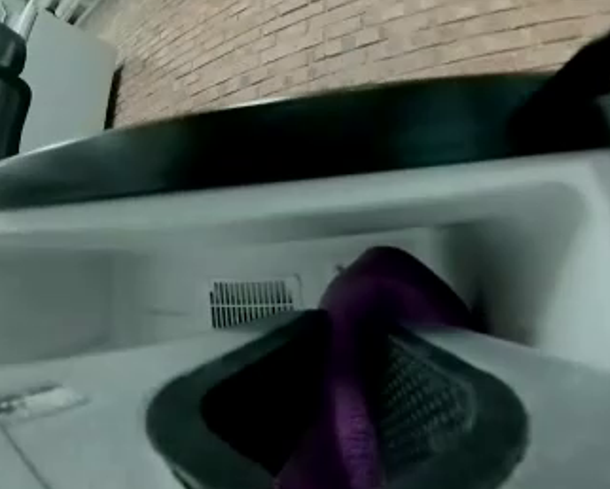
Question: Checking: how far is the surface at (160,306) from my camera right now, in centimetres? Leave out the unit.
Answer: 32.4

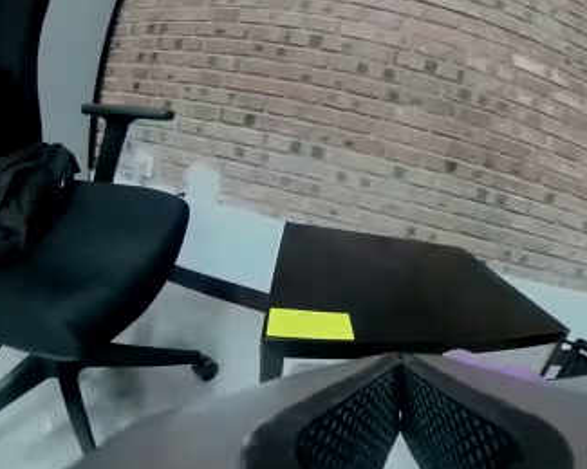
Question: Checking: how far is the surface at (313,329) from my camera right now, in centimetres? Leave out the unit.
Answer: 25.6

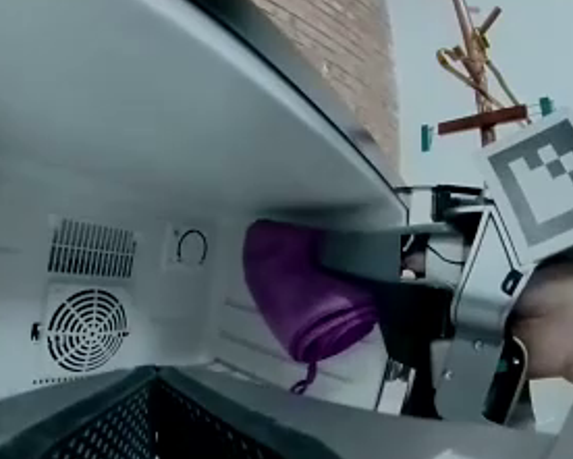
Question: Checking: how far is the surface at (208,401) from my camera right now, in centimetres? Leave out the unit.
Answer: 8.3

